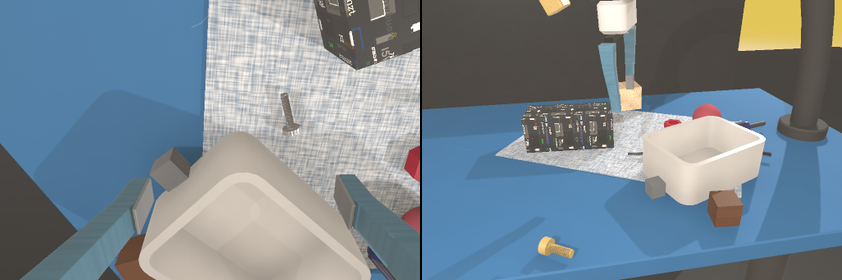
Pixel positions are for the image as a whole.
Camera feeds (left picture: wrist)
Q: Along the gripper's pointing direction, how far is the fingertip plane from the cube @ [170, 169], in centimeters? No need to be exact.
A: The cube @ [170, 169] is 10 cm ahead.
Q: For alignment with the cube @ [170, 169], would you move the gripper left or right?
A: Left, as far as I can tell.
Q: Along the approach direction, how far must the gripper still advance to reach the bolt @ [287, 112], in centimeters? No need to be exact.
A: About 11 cm, forward only.
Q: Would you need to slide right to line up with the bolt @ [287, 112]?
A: yes
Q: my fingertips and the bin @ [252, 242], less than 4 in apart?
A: no
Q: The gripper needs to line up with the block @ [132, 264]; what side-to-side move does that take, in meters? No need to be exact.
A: 0.10 m left to line up with the block @ [132, 264].
